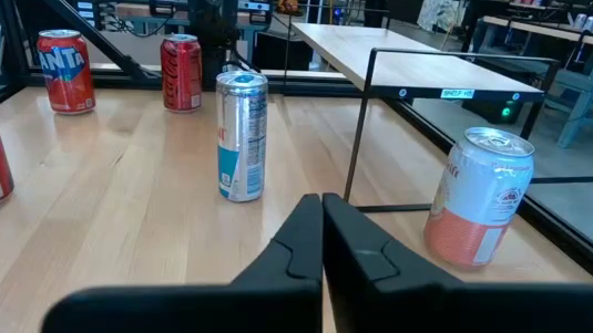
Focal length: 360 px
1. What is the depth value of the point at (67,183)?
around 39.7 cm
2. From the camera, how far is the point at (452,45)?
around 406.7 cm
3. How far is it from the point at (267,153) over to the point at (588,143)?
around 370.9 cm
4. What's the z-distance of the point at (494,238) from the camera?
around 32.7 cm
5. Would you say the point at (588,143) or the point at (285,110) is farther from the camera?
the point at (588,143)
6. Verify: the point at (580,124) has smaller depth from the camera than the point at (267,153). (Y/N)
N
